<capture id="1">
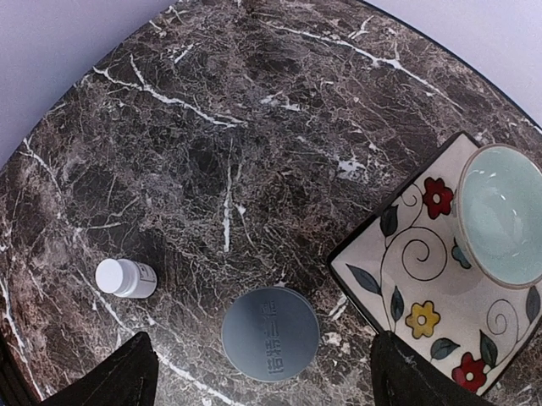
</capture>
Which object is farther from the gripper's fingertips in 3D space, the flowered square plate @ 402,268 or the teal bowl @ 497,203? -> teal bowl
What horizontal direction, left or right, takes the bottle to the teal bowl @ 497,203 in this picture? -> right
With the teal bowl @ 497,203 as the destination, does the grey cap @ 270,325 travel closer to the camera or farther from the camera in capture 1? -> farther
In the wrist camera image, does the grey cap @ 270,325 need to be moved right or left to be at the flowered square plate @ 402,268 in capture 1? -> right
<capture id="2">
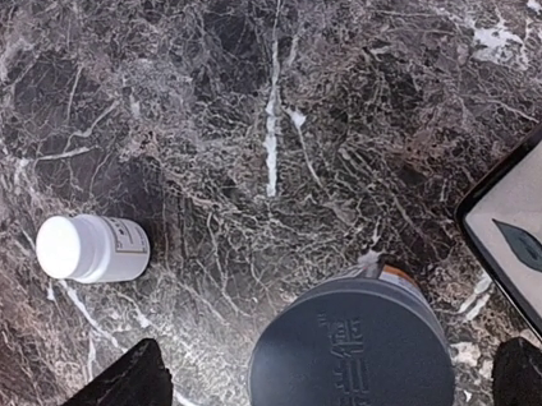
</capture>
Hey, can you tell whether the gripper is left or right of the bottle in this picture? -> right
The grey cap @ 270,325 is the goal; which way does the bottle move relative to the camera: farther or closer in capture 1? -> closer
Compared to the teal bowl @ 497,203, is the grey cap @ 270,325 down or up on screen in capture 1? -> down
